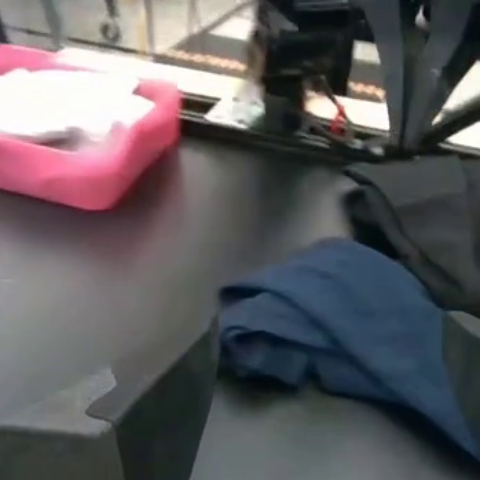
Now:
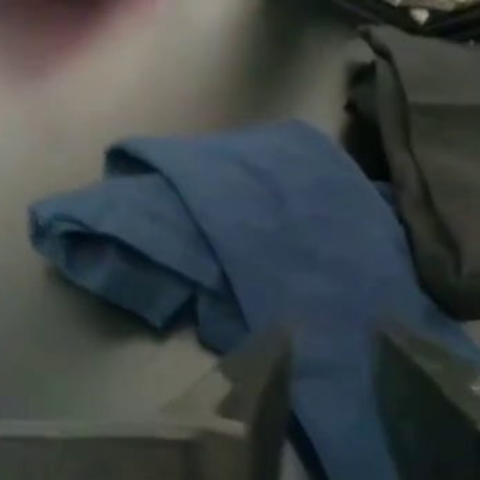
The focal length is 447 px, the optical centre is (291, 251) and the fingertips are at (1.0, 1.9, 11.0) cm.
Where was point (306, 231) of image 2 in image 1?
[368, 300]
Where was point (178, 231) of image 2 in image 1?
[296, 321]
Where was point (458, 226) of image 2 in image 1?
[452, 270]
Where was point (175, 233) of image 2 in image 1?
[295, 322]
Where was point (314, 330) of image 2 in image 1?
[397, 355]
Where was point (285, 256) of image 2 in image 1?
[362, 318]
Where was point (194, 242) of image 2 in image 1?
[308, 325]
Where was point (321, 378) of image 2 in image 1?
[418, 378]
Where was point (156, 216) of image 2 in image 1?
[280, 315]
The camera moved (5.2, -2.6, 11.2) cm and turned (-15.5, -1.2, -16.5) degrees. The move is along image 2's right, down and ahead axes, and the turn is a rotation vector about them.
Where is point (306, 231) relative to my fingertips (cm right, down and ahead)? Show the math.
Same point in image 1: (368, 300)
Lens distortion: small
Without the rotation = (368, 300) rotated by (15.5, 1.2, 16.5) degrees = (378, 201)
Shift in x = 378 - 306 = 72 px
Pixels from centre = 378 - 291 = 87 px
Depth = (focal length * move right - pixels from centre * move ahead) / shift = (447 * 5.2 - 87 * 11.2) / 72 = (2324.4 - 974.4) / 72 = 1350 / 72 = 18.8 cm
Right of the camera = (x - centre x) * depth / focal length = (306 - 291) * 18.8 / 447 = 0.6 cm
Down from the camera = (y - centre y) * depth / focal length = (231 - 251) * 18.8 / 447 = -0.8 cm
Offset = (right, down, depth) - fingertips = (0.6, -0.8, 18.8) - (1.0, 1.9, 11.0) = (-0.4, -2.7, 7.8) cm
Would closing now pinch that exact spot? no
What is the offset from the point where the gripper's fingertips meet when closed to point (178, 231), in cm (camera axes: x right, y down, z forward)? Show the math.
Same point in image 1: (296, 321)
Lens distortion: small
Without the rotation = (296, 321) rotated by (15.5, 1.2, 16.5) degrees = (303, 201)
Shift in x = 303 - 178 = 125 px
Pixels from centre = 303 - 291 = 12 px
Depth = (focal length * move right - pixels from centre * move ahead) / shift = (447 * 5.2 - 12 * 11.2) / 125 = (2324.4 - 134.4) / 125 = 2190 / 125 = 17.5 cm
Right of the camera = (x - centre x) * depth / focal length = (178 - 291) * 17.5 / 447 = -4.4 cm
Down from the camera = (y - centre y) * depth / focal length = (231 - 251) * 17.5 / 447 = -0.8 cm
Offset = (right, down, depth) - fingertips = (-4.4, -0.8, 17.5) - (1.0, 1.9, 11.0) = (-5.4, -2.7, 6.5) cm
Would closing now pinch that exact spot? no
